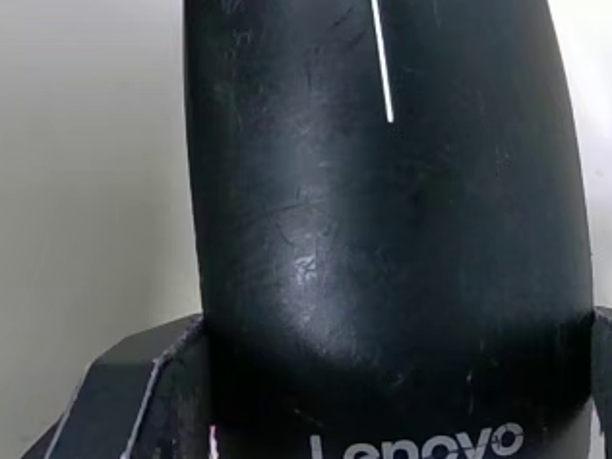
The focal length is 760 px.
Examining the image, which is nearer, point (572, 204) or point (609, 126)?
point (572, 204)

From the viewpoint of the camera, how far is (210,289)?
99 millimetres

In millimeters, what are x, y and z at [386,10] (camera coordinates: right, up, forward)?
(10, 28, 98)

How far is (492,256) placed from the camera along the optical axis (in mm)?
89

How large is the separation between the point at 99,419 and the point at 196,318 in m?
0.032

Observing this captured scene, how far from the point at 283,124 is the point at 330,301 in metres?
0.024

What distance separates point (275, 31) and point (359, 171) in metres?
0.023

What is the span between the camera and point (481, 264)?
88mm

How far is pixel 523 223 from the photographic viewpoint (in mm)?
93

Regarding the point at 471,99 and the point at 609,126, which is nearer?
the point at 471,99

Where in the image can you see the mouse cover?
[384,217]

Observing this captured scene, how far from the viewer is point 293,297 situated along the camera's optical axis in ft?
0.292

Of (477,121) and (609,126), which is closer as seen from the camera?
(477,121)

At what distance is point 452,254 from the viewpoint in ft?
0.288

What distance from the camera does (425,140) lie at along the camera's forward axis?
0.304 ft

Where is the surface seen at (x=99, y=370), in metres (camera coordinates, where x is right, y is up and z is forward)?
(-0.020, -0.014, 0.074)

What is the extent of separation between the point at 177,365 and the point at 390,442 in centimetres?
2.5

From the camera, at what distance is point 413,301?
3.37 inches
